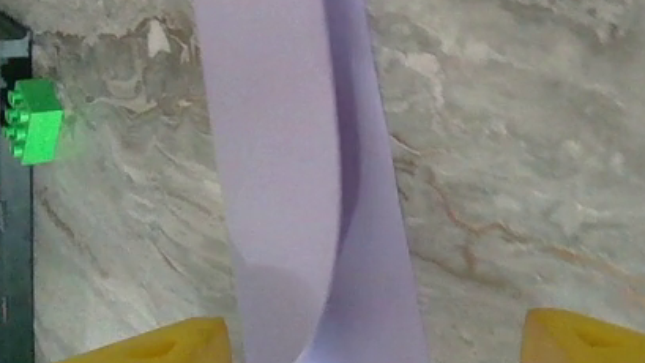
Can you tell me the distance from the gripper's fingers to the paper @ (338, 360)?

About 0.147 m straight-line.

Measure how far the green block @ (32, 125) is from the gripper's fingertips.

approx 0.366 m

